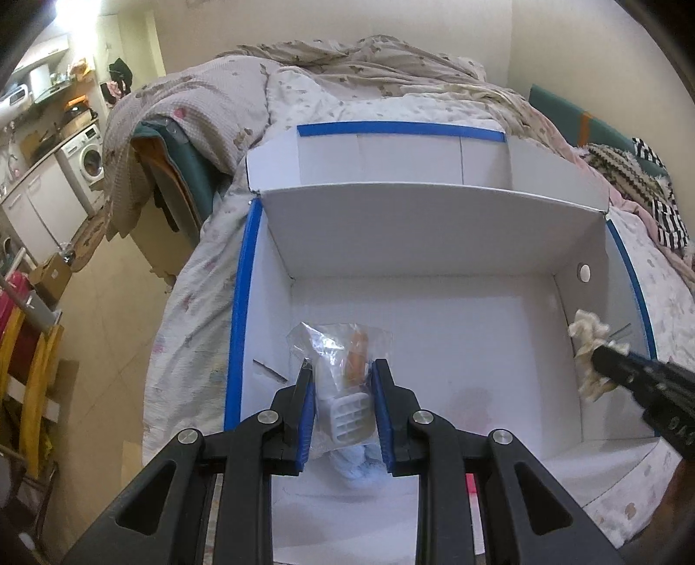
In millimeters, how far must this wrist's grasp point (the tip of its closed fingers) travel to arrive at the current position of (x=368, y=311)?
136

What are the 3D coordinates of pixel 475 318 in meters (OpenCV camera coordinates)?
(0.136, 0.023, 0.254)

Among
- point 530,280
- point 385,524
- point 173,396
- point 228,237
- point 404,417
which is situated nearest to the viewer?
point 404,417

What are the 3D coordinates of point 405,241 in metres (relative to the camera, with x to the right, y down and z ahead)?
(0.054, -0.048, 0.229)

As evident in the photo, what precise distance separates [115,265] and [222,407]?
1519 mm

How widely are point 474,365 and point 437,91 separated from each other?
3.519 ft

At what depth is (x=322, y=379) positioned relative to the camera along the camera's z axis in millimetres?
111

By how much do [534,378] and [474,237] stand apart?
16.2cm

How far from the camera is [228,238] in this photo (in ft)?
1.215

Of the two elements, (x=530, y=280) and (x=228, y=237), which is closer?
(x=530, y=280)

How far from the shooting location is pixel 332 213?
197 millimetres

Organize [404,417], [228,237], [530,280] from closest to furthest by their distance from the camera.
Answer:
[404,417], [530,280], [228,237]

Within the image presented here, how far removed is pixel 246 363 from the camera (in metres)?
0.141

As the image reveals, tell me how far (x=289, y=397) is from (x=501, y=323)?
24.3 cm

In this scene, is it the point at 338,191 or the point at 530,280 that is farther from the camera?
the point at 530,280

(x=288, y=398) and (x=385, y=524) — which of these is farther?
(x=385, y=524)

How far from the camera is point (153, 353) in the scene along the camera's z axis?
0.271 metres

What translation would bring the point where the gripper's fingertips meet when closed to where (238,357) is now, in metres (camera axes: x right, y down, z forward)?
(-0.057, -0.002, 0.002)

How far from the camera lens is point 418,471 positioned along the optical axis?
0.064 meters

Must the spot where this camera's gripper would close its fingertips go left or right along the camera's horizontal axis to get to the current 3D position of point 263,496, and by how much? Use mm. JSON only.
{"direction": "left", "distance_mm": 19}

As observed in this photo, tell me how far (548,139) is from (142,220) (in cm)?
142.7

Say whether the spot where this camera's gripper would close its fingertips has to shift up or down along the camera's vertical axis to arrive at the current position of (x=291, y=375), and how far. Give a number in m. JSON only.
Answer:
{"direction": "down", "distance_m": 0.041}

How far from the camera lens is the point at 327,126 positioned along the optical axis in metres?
0.344

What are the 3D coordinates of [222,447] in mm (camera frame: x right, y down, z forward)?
(-37, 47, 67)

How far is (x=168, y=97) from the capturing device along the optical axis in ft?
0.967

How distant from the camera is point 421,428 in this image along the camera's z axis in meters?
0.071

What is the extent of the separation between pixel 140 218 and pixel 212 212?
1.397 ft
